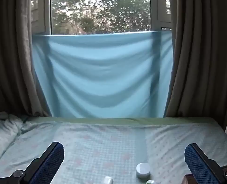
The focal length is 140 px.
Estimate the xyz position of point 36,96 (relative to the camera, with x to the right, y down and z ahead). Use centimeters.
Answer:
(-63.6, 2.2, 106.2)

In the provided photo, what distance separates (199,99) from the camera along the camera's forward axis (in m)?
0.962

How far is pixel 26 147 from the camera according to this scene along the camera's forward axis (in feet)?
2.553

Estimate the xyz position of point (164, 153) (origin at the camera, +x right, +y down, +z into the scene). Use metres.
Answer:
(0.277, 0.336, 0.695)

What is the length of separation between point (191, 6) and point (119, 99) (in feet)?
3.082

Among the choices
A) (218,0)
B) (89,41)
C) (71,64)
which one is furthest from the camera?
(71,64)

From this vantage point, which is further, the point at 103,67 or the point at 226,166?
the point at 103,67

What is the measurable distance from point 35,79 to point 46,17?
0.543 m

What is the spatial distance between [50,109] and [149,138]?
101.6cm

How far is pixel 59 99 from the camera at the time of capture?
1312mm

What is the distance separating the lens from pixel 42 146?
0.797 m

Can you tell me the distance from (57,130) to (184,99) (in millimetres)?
952

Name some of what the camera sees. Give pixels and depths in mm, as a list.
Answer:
- blue cloth (102, 72): 1171 mm
- bed sheet (102, 147): 793 mm
- white jar (143, 170): 581 mm
- white earbud case (107, 181): 561 mm

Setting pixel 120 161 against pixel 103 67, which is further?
pixel 103 67

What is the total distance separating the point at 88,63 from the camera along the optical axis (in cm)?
115.5

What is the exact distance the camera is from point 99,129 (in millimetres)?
932

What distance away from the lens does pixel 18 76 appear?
0.975 m

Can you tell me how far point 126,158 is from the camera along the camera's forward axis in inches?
27.71
